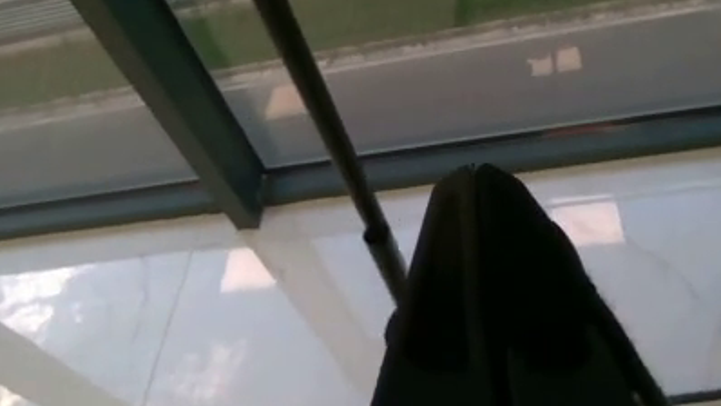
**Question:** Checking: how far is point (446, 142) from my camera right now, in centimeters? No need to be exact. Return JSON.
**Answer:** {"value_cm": 162}

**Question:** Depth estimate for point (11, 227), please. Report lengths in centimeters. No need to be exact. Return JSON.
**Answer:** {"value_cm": 185}

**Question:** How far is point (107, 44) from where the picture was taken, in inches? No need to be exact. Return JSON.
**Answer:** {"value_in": 48}

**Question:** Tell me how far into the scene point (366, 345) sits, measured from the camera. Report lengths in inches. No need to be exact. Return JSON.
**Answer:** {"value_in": 53}

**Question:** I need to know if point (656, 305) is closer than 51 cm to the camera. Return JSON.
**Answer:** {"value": false}

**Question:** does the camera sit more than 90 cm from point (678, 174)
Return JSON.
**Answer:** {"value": true}

